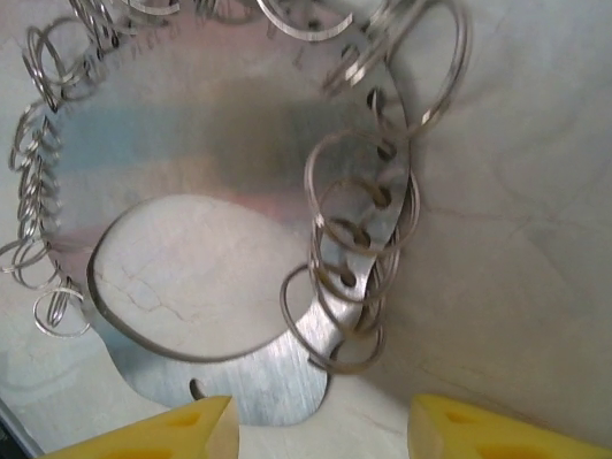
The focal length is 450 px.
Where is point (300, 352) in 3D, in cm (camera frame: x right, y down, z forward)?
(-0.1, 3.1, 11.1)

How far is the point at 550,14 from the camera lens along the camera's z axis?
0.213 ft

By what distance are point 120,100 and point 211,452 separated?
0.365ft

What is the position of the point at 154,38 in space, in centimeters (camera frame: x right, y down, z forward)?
(-4.1, -5.2, 12.4)

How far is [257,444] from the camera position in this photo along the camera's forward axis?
130mm

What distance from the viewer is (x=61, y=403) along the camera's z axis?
0.235 metres

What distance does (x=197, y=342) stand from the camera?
0.459ft

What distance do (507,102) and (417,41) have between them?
19mm

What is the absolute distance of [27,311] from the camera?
241 millimetres

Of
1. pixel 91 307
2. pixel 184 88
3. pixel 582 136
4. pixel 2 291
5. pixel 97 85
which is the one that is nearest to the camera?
pixel 582 136

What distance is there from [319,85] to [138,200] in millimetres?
80

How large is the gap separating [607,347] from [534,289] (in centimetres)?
1.3

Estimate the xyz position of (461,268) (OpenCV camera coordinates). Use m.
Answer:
(0.028, 0.007, 0.080)

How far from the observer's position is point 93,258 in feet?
0.573

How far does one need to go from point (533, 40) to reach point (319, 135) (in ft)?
0.140

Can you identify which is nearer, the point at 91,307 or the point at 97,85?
the point at 97,85

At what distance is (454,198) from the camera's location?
0.259 ft

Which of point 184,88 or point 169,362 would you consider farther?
point 169,362

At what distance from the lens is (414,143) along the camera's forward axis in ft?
0.269

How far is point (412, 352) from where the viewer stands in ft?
0.296

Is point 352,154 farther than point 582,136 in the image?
Yes

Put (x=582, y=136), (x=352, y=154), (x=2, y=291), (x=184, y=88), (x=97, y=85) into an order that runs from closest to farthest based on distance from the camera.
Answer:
(x=582, y=136) < (x=352, y=154) < (x=184, y=88) < (x=97, y=85) < (x=2, y=291)

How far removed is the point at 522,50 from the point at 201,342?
113 millimetres
